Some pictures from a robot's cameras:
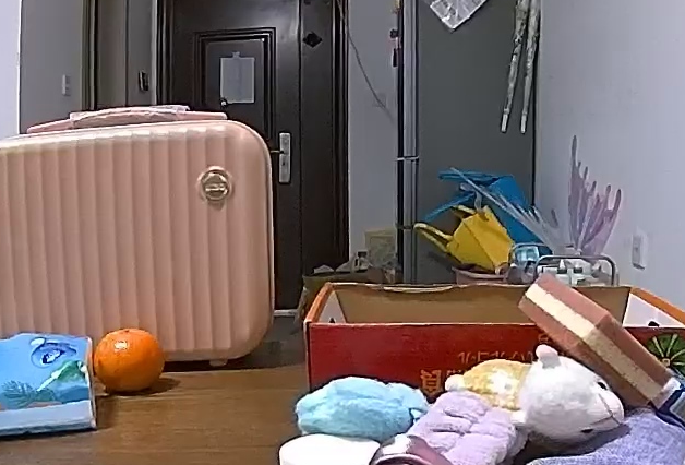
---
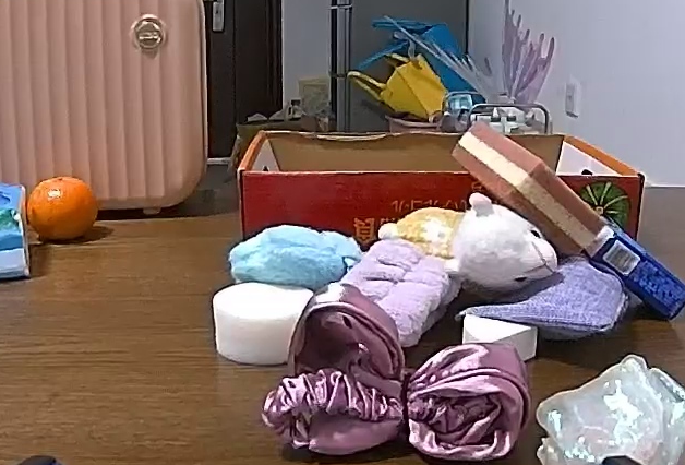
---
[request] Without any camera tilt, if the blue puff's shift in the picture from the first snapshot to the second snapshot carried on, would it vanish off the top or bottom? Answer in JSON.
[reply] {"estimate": "top"}
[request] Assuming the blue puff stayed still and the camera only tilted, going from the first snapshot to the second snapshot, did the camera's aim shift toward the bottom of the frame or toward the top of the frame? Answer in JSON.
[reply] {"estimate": "toward the bottom of the frame"}
